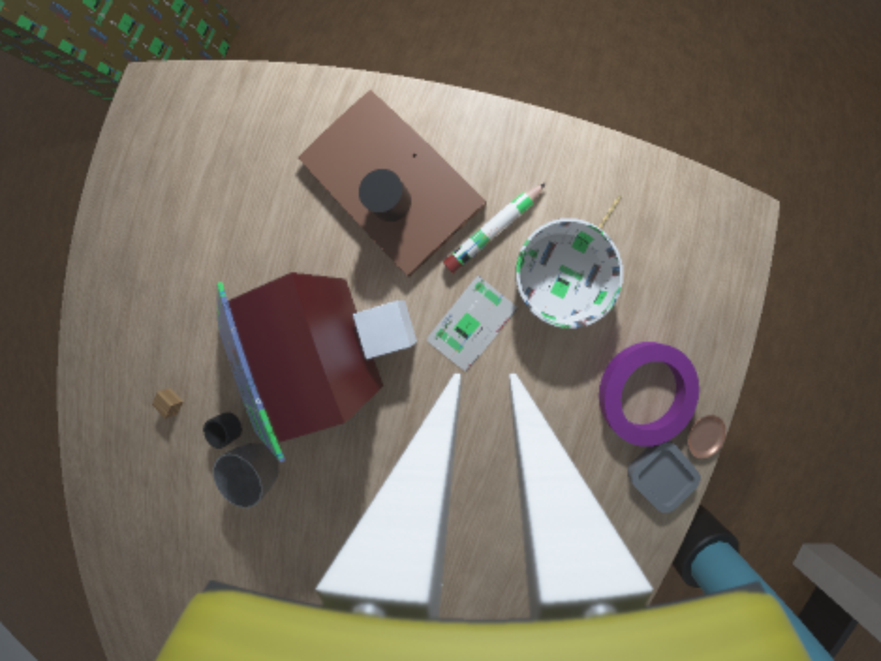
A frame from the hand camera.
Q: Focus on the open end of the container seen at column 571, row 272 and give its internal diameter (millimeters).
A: 97
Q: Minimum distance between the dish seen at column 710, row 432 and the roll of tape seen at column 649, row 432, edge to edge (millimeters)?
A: 19
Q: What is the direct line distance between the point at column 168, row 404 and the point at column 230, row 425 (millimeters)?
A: 96
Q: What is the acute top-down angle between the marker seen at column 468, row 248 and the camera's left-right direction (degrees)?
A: 42
